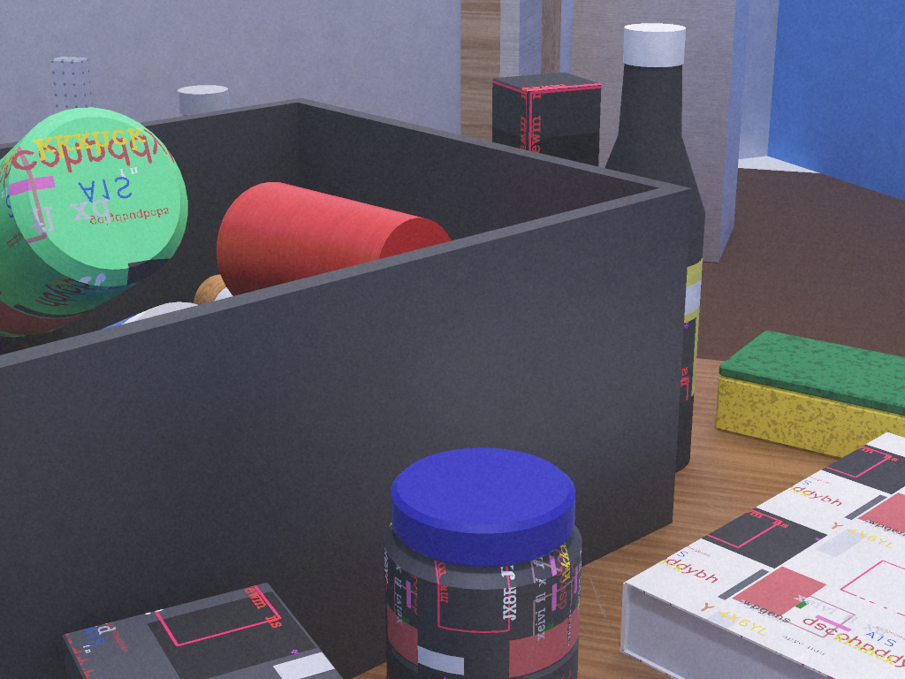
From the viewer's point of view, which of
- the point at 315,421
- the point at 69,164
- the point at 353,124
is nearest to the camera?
the point at 315,421

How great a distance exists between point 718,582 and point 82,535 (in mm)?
259

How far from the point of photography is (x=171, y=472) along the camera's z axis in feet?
1.581

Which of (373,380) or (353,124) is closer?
(373,380)

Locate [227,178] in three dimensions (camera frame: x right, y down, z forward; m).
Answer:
(-0.131, -0.094, 0.813)

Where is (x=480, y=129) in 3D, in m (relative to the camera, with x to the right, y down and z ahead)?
(0.072, -0.542, 3.613)

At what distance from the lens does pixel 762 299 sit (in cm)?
374.6

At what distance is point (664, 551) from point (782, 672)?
0.142m

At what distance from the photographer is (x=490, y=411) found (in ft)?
1.914

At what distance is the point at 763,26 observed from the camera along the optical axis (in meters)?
5.147

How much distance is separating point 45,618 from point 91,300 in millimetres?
182

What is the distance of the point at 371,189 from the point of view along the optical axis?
798 millimetres

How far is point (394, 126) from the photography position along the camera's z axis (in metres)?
0.769

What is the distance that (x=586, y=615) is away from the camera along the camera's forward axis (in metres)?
0.614

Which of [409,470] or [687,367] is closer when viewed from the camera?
[409,470]

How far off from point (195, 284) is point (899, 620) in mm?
445

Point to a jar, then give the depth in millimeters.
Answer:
(482,568), 435 millimeters

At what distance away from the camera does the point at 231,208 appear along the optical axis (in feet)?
2.221
